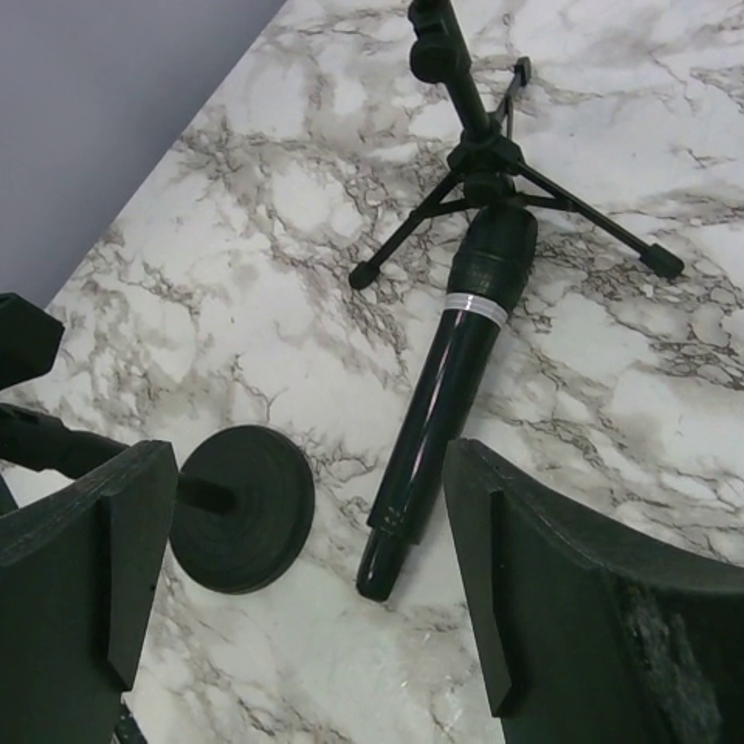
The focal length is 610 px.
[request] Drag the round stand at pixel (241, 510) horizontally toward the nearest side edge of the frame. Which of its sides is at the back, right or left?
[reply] right
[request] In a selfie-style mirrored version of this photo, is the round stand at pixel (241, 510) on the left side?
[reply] no
